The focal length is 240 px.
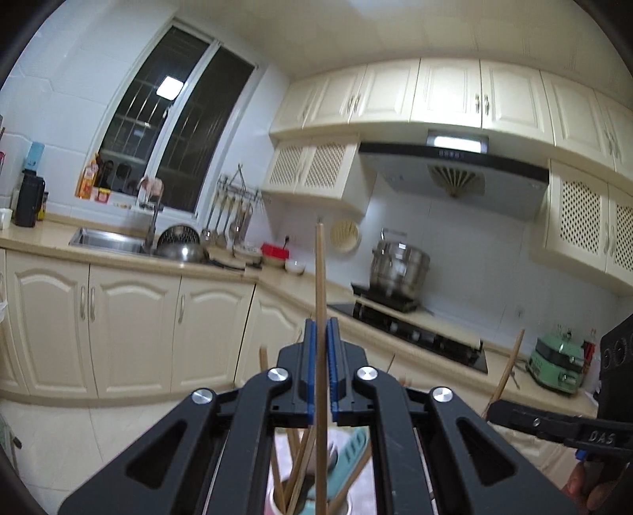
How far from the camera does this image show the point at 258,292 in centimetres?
125.2

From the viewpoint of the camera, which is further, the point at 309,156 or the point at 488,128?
the point at 309,156

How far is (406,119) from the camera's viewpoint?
3.283 ft

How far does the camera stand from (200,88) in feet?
3.920

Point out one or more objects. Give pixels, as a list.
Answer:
- cup [270, 504]

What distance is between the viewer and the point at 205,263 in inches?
43.88

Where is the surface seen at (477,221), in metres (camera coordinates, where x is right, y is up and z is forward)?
(0.896, 0.248, 1.152)

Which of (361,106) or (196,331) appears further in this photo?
(361,106)

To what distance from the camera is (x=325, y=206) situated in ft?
5.471

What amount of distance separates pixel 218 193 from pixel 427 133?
134.8 centimetres

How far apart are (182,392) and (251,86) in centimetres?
209.9

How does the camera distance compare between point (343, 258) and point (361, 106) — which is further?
point (343, 258)

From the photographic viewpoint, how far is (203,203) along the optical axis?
1.509 metres

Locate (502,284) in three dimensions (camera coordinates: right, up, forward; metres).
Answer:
(0.986, -0.104, 1.035)

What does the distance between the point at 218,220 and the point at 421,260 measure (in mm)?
1322

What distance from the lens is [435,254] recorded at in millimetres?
1291

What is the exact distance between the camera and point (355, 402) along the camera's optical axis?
0.069 metres

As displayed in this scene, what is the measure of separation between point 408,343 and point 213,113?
5.926 feet
